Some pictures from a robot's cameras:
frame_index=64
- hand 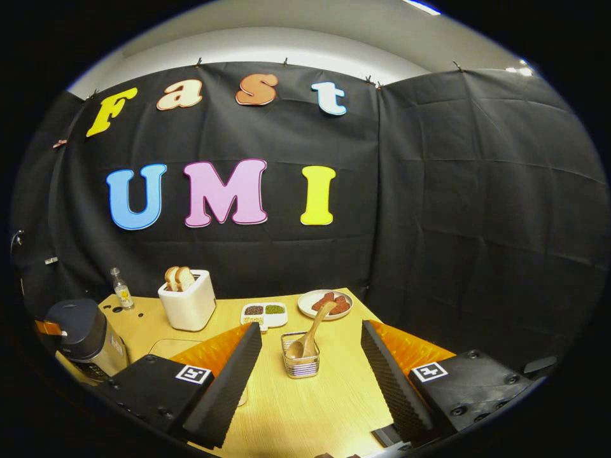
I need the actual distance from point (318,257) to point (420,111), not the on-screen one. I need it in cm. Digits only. 107.0
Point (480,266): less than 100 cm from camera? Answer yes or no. yes
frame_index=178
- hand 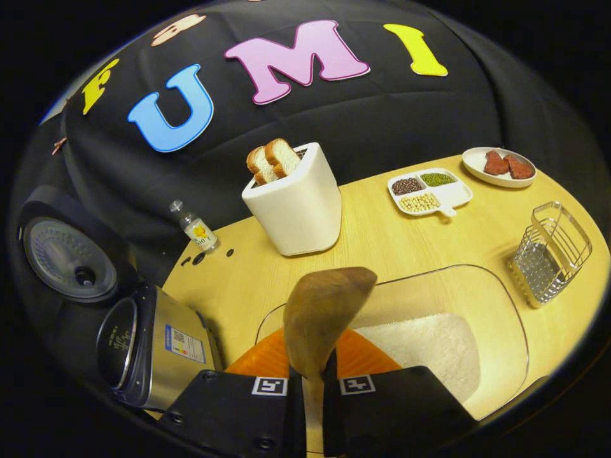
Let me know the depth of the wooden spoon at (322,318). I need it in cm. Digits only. 7.9
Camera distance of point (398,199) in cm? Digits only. 39.9
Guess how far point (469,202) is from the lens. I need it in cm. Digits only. 30.9
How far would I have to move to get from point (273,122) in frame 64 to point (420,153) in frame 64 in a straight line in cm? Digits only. 75.4
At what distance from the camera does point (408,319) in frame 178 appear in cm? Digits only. 20.7
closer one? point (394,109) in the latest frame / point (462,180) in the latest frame point (462,180) in the latest frame
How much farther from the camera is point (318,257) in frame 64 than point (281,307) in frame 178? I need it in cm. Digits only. 71.4
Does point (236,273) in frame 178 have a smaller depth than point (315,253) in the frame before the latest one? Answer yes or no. yes
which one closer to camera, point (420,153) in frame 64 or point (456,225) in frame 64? point (456,225) in frame 64
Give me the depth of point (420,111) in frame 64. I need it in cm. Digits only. 80.1
